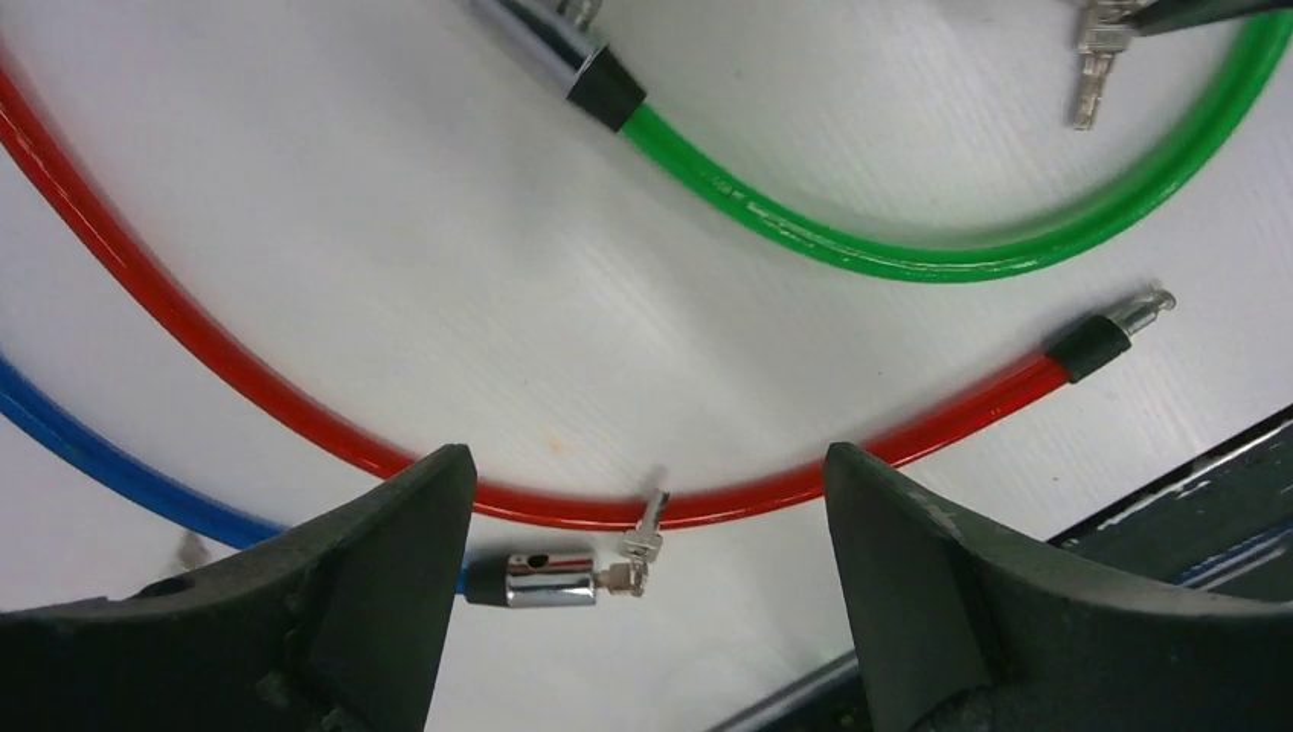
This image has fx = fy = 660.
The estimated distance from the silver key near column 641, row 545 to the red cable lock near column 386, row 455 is 11.9 centimeters.
